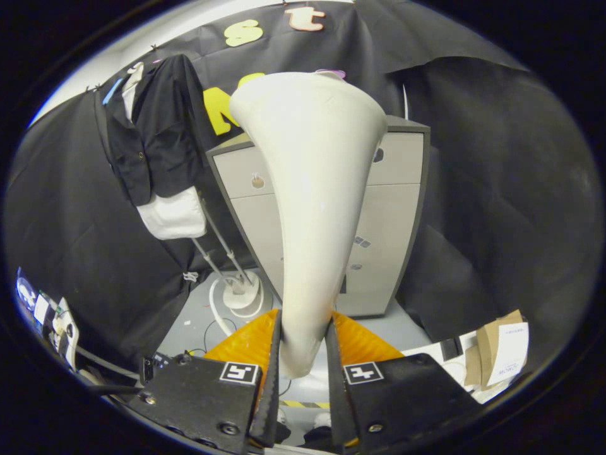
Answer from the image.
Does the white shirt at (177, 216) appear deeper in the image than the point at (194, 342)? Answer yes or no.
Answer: No
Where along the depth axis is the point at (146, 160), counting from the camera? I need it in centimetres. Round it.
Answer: Around 21 centimetres
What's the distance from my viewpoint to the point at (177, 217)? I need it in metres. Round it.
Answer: Around 0.28 metres
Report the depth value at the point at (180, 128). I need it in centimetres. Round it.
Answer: Around 19 centimetres
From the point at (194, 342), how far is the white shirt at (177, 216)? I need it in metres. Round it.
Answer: Around 0.51 metres
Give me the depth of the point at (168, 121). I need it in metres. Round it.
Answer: Around 0.18 metres
